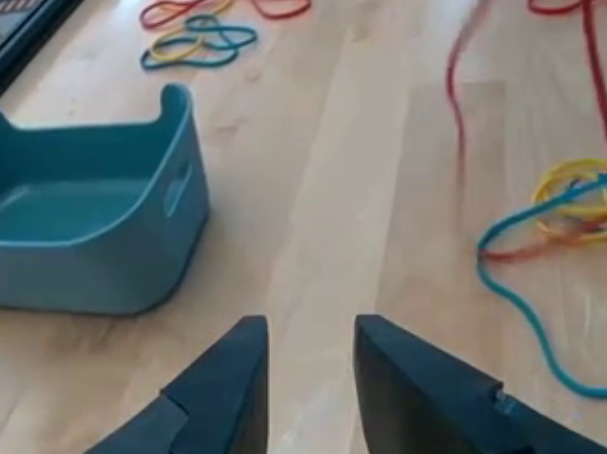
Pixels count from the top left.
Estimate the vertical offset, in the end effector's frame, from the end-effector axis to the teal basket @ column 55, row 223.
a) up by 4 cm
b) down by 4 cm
b

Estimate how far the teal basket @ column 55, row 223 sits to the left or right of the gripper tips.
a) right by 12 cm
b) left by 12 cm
b

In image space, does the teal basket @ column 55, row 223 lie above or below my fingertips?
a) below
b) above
b

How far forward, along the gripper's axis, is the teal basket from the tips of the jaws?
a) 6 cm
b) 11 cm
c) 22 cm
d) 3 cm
c

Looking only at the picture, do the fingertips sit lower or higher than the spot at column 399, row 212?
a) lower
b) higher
a

